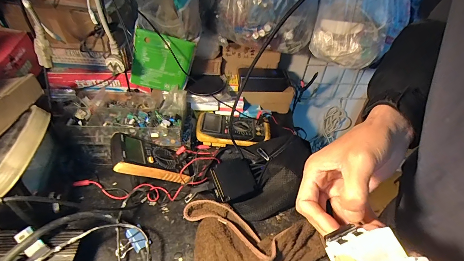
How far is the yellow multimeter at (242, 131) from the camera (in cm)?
62.7
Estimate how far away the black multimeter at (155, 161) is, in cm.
49.0
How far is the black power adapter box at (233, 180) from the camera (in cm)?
48.6
